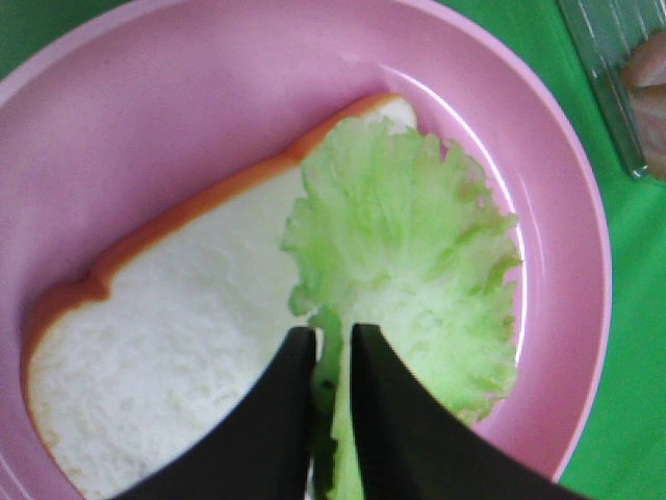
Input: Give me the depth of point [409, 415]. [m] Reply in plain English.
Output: Point [409, 415] appears at a camera distance of 0.080 m.
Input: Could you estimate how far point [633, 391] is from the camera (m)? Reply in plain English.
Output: Measured from the camera, point [633, 391] is 0.233 m away.
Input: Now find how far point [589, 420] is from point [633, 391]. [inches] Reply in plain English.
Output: Taking depth into account, point [633, 391] and point [589, 420] are 1.0 in apart.
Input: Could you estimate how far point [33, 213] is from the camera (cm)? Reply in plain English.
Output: The distance between the lens and point [33, 213] is 13.2 cm.
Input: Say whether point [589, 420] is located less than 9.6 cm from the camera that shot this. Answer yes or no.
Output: no
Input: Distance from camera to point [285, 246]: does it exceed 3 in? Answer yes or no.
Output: yes
